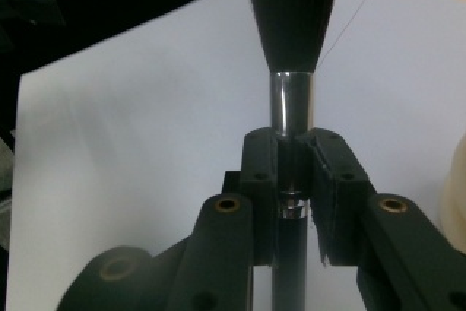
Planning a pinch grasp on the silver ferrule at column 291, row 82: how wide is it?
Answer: 11 millimeters
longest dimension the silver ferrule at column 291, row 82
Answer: 18 millimeters
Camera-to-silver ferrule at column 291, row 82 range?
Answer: 84 millimeters
